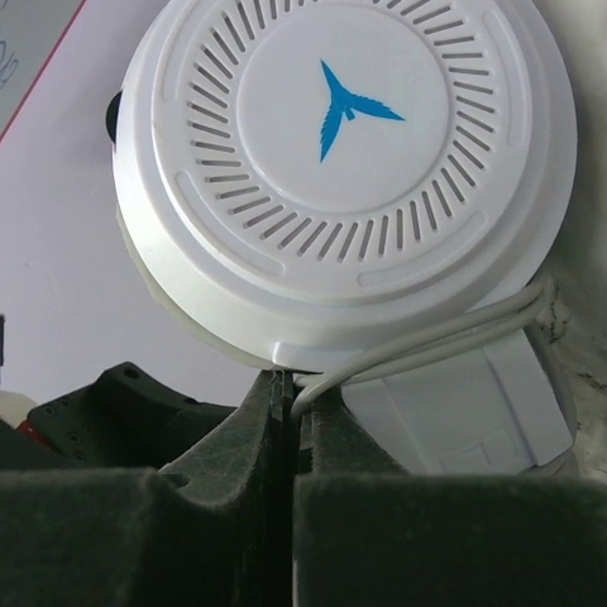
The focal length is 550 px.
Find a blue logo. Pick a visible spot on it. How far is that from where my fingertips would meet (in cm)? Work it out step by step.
Where the fingertips would meet: pixel (302, 376), depth ~ 14.9 cm
Blue logo: pixel (347, 101), depth ~ 11.0 cm
Ahead = object depth - fingertip depth = 11.0 - 14.9 = -3.9 cm
Right of the fingertips ~ 1.0 cm
Down from the fingertips ~ -6.0 cm
Straight-line distance = sqrt(ahead**2 + right**2 + down**2) = sqrt((-3.9)**2 + 1.0**2 + (-6.0)**2) = 7.2 cm
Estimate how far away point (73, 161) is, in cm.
56.2
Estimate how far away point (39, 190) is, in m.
0.56
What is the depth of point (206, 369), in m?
0.59
